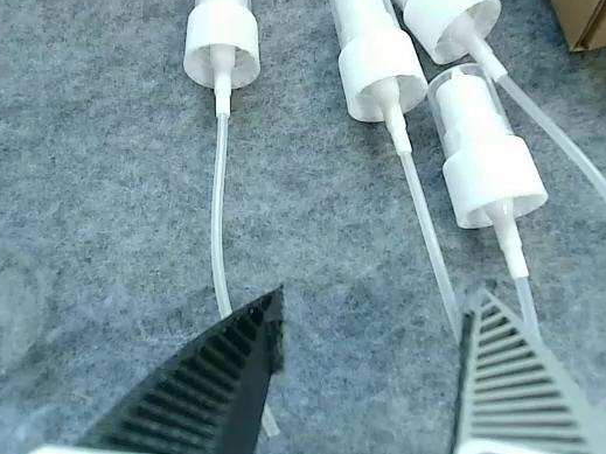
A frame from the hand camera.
| the spot at (286,378) camera depth (cm) | 14.5 |
| the spot at (115,230) camera depth (cm) | 16.5 |
| the spot at (328,131) camera depth (cm) | 16.6 |
| the spot at (63,188) camera depth (cm) | 17.2 |
| the spot at (186,231) camera depth (cm) | 16.1 |
